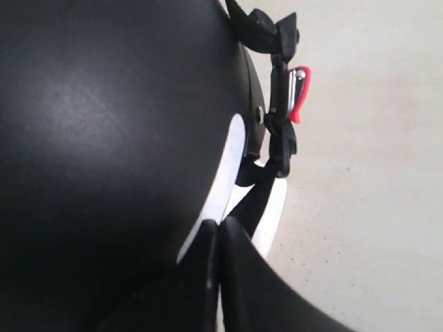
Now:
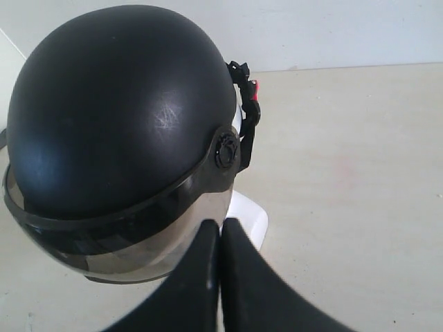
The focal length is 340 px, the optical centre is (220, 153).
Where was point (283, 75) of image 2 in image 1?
out of view
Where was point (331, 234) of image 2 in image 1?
[377, 203]
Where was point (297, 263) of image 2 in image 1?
[328, 243]
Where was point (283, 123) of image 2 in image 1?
[305, 30]
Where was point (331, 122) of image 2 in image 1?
[377, 25]
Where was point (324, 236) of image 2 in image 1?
[367, 206]
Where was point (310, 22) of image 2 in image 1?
out of view
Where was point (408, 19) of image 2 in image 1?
out of view
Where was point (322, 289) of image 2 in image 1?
[364, 280]
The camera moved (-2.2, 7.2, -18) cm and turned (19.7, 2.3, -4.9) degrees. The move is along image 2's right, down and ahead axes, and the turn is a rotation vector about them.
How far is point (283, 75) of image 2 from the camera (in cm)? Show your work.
In image 1: out of view, so can't triangulate
Depth by eye ~ 79.6 cm
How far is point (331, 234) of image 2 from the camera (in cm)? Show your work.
In image 1: (377, 203)
Lens distortion: small
Corrected for the turn = (377, 203) rotated by (-19.7, -2.3, 4.9) degrees = (369, 347)
Shift in y = 347 - 234 = 113 px
Pixels from centre = 347 - 153 = 194 px
Depth = (focal length * move down - pixels from centre * move ahead) / shift = (340 * 7.2 - 194 * (-18)) / 113 = (2448 - (-3492)) / 113 = 5940 / 113 = 52.6 cm
